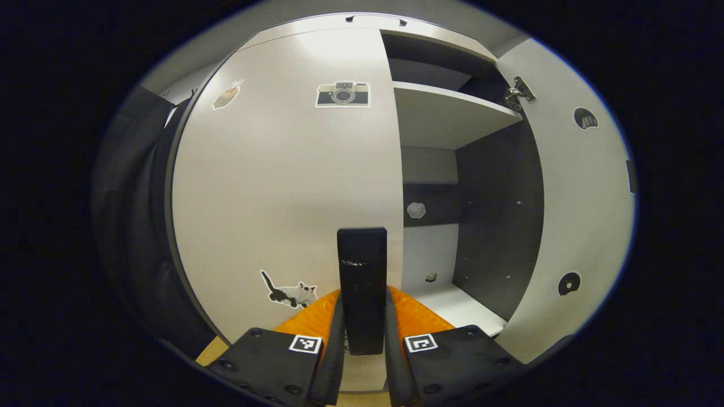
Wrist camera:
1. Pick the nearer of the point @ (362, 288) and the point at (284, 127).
the point @ (362, 288)
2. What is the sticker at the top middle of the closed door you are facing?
A camera sticker
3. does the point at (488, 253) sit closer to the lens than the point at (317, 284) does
nope
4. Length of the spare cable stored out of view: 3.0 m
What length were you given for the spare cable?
3.0 m
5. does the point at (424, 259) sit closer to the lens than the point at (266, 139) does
nope
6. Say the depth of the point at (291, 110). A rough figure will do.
14 centimetres
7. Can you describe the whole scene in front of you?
A pale cabinet fills the view, with one door closed on the left and another standing open on the right, showing shelves and a dark interior. Stickers, including a camera and a cat, decorate the doors and the inside. My gripper, with orange parts and two square black-and-white markers, is at the bottom.
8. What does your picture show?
It shows a wide, round view of a sticker-covered cabinet with one side open, seen past a gripper with orange parts.
